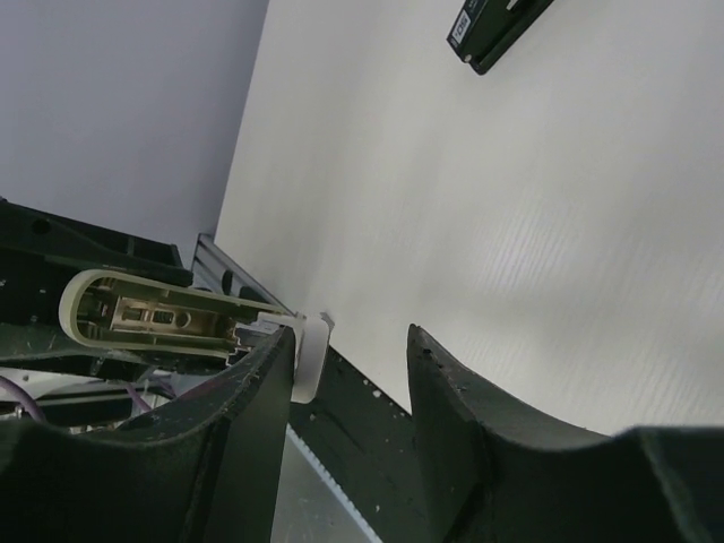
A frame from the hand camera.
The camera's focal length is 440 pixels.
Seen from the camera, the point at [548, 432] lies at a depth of 6.5 centimetres.
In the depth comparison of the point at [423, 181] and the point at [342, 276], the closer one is the point at [423, 181].
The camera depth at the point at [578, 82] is 29.9 centimetres.
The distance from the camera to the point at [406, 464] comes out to 38.7 centimetres.
